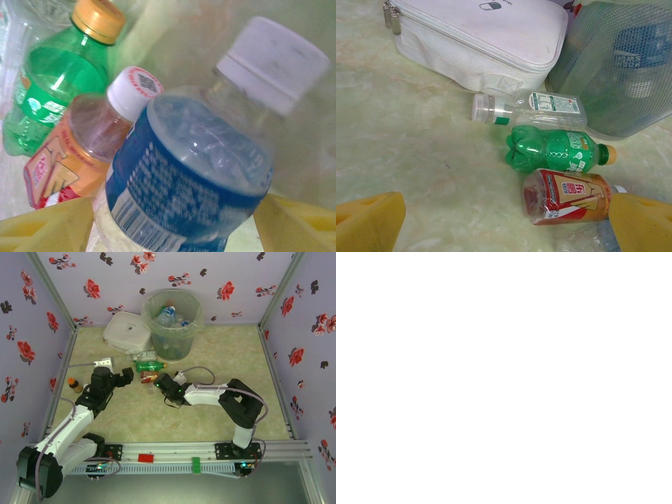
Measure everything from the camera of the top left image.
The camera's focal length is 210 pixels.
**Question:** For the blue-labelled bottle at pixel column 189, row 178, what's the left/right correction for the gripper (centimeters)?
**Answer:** right 0.5

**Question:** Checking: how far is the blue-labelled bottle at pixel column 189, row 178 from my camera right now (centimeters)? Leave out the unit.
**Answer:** 6.8

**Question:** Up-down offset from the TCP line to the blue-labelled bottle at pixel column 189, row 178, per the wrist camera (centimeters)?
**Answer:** up 2.8

